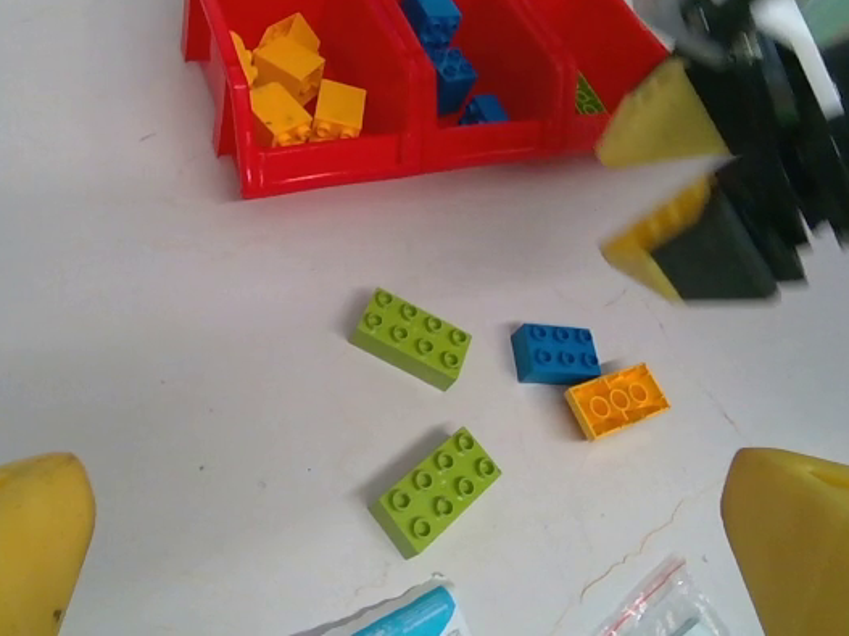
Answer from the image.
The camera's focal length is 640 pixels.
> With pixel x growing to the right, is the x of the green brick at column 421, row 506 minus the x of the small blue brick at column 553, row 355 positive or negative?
negative
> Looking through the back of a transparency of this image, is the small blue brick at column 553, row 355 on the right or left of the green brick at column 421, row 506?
left
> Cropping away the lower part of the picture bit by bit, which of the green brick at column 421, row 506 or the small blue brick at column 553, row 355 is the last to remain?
the small blue brick
